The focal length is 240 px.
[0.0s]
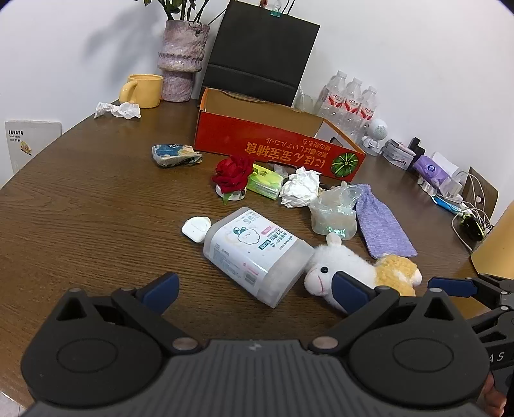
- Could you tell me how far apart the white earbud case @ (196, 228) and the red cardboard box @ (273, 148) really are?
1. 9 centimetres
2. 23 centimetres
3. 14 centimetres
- 2.
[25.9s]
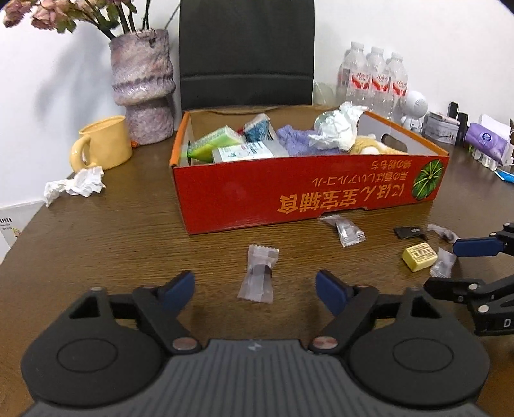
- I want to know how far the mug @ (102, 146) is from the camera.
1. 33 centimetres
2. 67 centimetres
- 1.
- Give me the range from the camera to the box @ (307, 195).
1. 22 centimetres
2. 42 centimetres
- 1.
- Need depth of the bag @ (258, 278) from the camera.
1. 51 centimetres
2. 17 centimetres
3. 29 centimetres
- 2.
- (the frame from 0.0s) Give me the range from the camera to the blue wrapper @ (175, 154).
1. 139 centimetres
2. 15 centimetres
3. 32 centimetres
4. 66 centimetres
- 3.
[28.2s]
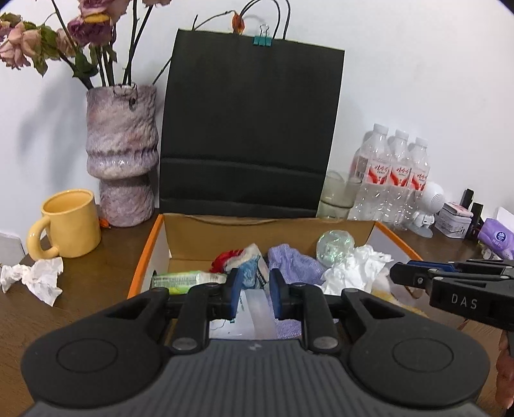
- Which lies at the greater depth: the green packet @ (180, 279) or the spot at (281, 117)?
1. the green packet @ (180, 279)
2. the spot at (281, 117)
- 2.
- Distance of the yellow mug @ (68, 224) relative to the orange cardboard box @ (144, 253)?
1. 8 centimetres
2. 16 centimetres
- 2.
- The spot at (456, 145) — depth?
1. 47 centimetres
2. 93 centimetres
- 1.
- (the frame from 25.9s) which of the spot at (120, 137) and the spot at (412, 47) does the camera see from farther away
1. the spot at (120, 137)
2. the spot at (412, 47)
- 2.
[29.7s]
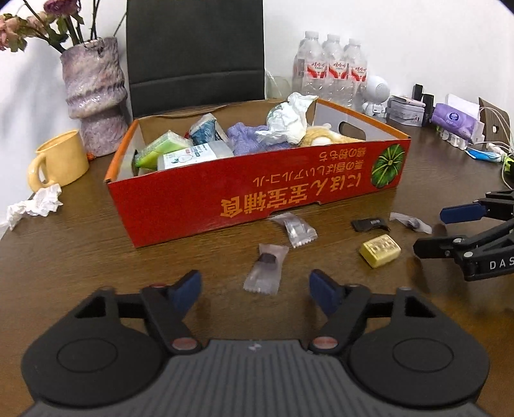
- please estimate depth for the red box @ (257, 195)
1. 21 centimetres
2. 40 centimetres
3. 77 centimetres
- 1.
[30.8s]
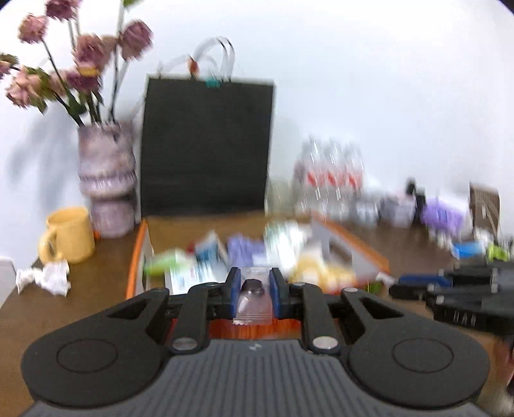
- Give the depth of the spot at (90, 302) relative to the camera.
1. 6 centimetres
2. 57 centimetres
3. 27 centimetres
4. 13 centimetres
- 3.
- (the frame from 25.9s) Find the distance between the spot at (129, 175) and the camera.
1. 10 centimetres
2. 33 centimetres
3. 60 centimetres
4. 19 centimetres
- 2.
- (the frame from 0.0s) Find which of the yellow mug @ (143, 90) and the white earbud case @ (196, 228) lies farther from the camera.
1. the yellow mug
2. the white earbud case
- 1.
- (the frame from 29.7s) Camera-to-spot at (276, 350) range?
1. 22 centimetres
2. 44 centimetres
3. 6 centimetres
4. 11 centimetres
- 3.
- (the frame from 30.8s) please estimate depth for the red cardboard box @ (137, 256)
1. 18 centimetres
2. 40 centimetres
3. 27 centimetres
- 3.
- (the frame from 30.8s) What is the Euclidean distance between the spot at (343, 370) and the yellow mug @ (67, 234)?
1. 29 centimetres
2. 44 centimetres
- 2.
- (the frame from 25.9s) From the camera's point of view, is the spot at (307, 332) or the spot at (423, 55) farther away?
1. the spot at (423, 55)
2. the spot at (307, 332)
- 1.
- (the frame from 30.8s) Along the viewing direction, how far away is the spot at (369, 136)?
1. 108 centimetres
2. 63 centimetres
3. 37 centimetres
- 2.
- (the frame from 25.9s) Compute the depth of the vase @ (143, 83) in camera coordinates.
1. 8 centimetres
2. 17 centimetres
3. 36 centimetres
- 3.
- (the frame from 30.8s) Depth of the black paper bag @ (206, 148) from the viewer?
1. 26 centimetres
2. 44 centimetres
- 2.
